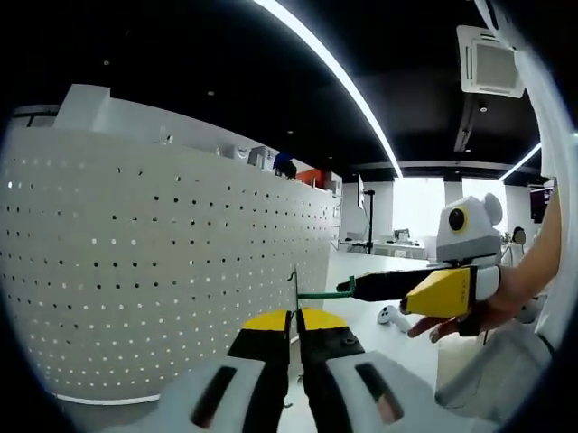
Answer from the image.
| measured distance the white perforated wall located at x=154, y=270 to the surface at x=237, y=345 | 0.18 m |
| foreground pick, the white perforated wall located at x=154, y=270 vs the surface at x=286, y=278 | The white perforated wall located at x=154, y=270 |
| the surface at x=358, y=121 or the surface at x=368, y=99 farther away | The surface at x=358, y=121 |
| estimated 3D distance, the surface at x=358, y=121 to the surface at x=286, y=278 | 3.35 m |
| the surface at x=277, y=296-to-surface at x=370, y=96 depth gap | 1.87 m |
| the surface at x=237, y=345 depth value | 0.06 m |
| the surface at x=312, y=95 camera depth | 2.32 m |
